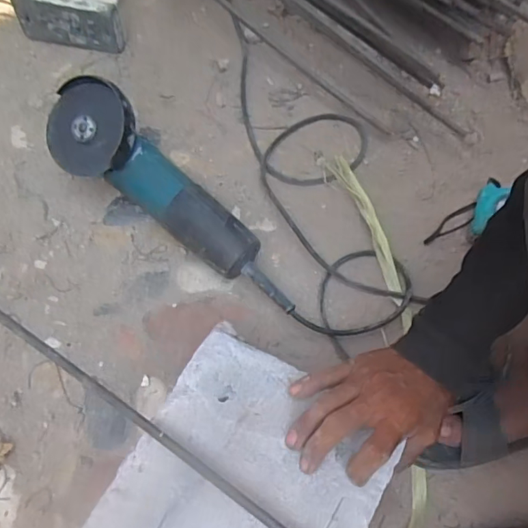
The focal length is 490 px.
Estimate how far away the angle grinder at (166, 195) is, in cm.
54.8
